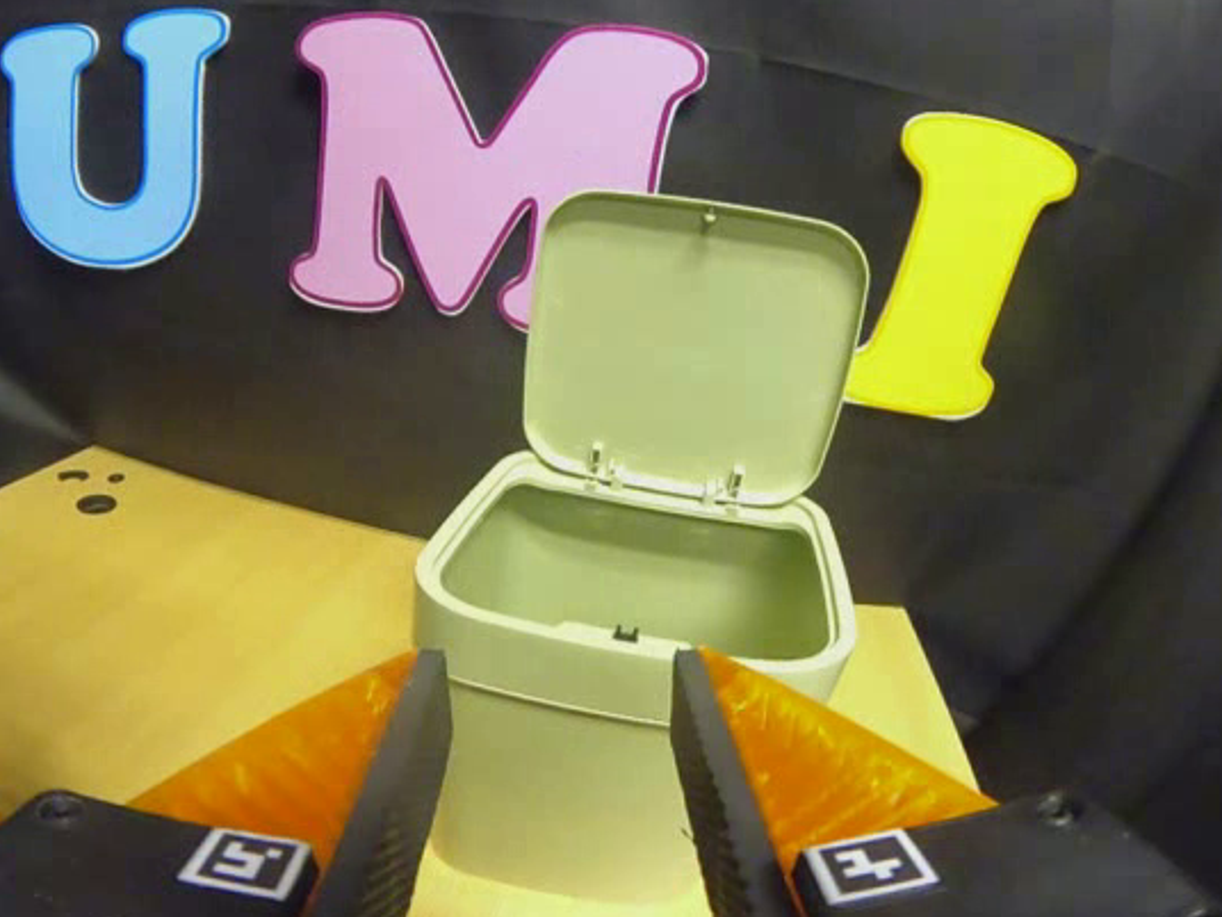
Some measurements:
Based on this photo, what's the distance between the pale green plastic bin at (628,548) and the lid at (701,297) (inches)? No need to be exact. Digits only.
8

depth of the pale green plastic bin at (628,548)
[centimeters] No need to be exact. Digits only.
48

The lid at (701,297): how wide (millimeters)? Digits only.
190

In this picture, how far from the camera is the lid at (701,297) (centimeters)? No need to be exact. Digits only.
42

